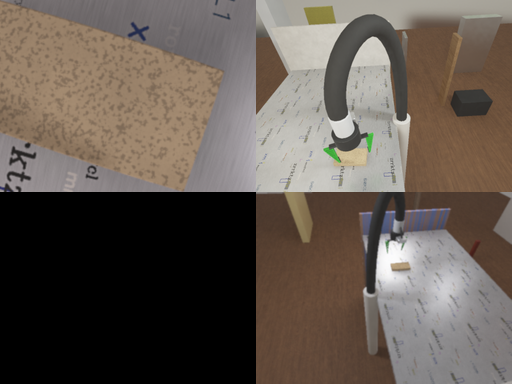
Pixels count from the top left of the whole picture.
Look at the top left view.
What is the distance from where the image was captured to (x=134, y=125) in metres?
0.193

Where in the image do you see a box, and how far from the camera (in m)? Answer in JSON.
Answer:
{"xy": [91, 94], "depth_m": 0.192}

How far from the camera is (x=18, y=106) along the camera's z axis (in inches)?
7.61

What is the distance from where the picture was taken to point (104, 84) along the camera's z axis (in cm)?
19.2

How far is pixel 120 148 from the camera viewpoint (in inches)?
7.60

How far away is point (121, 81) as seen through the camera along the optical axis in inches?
7.56

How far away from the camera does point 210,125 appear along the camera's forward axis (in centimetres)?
21.3

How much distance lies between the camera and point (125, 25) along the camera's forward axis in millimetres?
212
